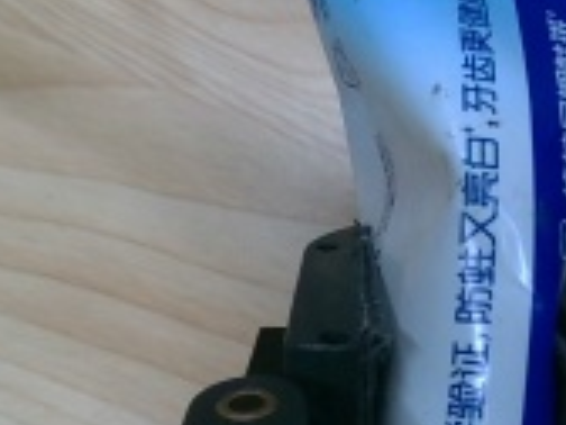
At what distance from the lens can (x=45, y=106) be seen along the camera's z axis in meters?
0.164

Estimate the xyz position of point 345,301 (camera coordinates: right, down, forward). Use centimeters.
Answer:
(0.7, 1.1, 8.6)

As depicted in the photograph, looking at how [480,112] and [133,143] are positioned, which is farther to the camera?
[133,143]

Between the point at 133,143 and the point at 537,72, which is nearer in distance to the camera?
the point at 537,72

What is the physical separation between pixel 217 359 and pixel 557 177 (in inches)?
3.31

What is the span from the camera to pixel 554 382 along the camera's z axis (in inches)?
2.97

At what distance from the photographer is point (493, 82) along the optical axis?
7.5 centimetres

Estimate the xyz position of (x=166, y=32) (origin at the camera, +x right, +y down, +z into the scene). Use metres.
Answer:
(-0.024, -0.039, 0.165)

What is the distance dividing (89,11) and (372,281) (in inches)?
4.30

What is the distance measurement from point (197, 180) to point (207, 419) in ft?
0.283

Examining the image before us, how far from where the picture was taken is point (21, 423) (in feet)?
0.466

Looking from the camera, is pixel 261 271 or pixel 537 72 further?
pixel 261 271

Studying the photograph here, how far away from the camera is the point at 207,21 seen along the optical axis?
0.165m

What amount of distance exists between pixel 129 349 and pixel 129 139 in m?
0.044

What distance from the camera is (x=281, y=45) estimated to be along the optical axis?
16.0cm

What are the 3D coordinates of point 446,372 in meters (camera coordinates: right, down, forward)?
(0.017, 0.017, 0.075)

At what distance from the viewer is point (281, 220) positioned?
0.147m

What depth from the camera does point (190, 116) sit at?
0.158 m

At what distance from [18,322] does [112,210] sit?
0.028 metres

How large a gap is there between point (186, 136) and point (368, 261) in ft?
0.237

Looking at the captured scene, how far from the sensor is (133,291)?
14.7cm
